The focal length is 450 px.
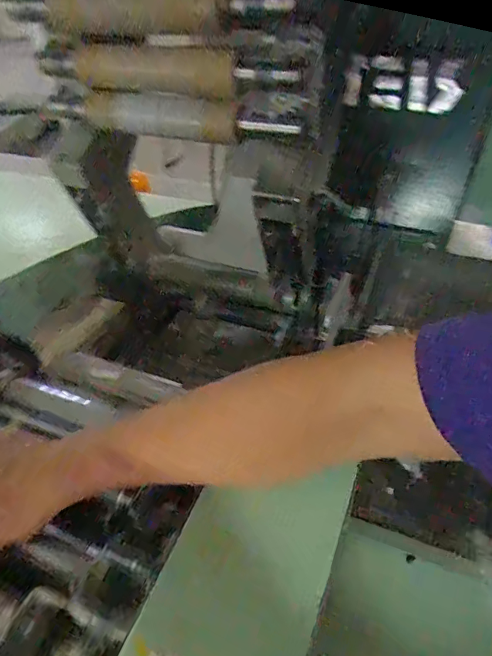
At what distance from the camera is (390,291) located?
0.482 m

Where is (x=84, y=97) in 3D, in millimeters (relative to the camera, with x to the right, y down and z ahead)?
(-162, -232, 453)

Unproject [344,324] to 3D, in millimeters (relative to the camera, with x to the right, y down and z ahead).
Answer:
(117, -4, 532)

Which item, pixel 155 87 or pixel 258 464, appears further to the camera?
pixel 155 87

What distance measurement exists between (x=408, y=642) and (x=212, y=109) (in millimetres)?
416

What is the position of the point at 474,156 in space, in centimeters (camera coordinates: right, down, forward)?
(15.7, -11.8, 31.1)

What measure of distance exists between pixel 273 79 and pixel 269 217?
0.116m

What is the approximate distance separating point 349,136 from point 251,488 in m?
0.314

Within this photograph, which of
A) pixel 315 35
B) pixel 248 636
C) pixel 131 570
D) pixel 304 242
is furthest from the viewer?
pixel 304 242

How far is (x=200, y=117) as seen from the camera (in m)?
0.410

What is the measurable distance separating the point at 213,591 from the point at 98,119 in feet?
1.423

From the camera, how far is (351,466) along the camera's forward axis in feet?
0.925

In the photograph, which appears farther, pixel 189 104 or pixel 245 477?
pixel 189 104

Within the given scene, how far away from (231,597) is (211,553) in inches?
1.05

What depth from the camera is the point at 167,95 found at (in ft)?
1.354

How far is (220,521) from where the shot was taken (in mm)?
286

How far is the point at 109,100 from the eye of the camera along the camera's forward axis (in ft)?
1.440

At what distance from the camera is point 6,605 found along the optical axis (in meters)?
0.284

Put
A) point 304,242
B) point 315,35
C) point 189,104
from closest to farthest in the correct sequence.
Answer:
point 315,35
point 189,104
point 304,242

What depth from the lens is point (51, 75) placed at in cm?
46.2

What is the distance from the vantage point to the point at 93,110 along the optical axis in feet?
1.492

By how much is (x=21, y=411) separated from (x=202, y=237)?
0.431 m
